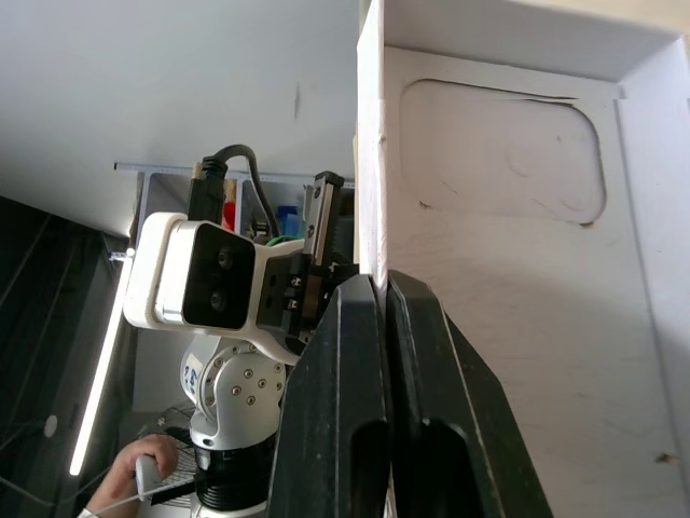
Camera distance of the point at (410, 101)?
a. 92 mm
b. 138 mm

b.

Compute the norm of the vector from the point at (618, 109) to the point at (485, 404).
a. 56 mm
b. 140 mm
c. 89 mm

b.

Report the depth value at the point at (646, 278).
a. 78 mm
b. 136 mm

b.

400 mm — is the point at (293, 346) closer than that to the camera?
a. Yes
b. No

a.

